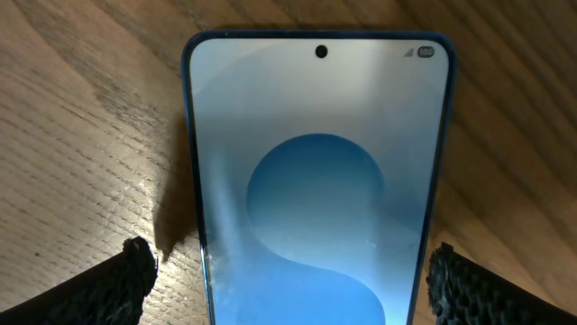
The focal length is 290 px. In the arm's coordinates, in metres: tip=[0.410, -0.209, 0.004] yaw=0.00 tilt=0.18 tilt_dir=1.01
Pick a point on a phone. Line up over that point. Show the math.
Phone: pixel (319, 104)
Going straight down, the gripper lands at: (286, 259)
Error right in the picture ≈ 0.008 m
Error up in the picture ≈ 0.052 m
Picture right, in the arm's axes = (cos(yaw), sin(yaw)) = (cos(0.00), sin(0.00)) = (1.000, 0.000)
Picture up, in the arm's axes = (-sin(yaw), cos(yaw)) = (0.000, 1.000)
Move = error right × picture right + error up × picture up = 0.008 × (1.000, 0.000) + 0.052 × (0.000, 1.000) = (0.008, 0.052) m
Target = tip + move = (0.410, -0.209) + (0.008, 0.052) = (0.418, -0.157) m
Distance to move = √(0.008² + 0.052²) = 0.053 m
Lined up before moving (within 0.02 m)? 0.053 ≥ 0.02, so no
